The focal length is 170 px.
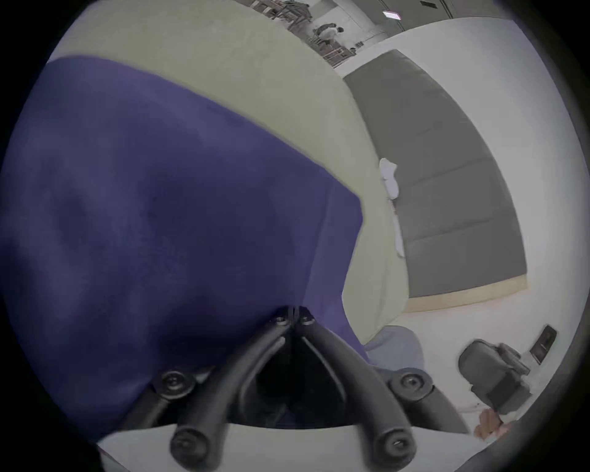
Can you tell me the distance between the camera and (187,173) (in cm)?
9.8

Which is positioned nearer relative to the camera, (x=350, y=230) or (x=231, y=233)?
(x=231, y=233)

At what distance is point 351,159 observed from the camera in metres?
0.30

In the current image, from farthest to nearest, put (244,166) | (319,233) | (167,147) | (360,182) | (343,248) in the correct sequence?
(360,182) > (343,248) > (319,233) > (244,166) > (167,147)

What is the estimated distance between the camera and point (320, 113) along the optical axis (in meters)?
0.26

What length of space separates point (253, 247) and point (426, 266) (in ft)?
1.51

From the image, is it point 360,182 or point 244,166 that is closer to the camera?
point 244,166

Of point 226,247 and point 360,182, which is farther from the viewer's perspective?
point 360,182

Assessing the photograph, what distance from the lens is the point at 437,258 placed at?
355 mm

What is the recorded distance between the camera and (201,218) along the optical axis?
102 mm

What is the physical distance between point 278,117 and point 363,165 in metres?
0.25

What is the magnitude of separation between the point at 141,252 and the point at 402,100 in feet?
2.66

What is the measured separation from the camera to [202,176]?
10.4 cm

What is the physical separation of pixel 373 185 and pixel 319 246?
0.27 metres

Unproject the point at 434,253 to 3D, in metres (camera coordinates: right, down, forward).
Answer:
(0.367, 0.044, 0.363)

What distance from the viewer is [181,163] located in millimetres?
95

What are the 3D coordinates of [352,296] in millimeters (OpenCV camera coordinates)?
(73, 76, 207)

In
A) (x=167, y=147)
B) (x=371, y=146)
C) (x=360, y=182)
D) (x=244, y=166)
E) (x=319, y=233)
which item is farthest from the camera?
(x=371, y=146)

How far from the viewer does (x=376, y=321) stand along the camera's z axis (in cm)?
24.8

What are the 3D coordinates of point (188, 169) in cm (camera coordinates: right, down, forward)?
(-7.2, -4.5, 9.8)

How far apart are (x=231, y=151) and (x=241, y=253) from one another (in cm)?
7.8

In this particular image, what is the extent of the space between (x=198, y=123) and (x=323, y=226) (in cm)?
15.0

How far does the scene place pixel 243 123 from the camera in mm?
129
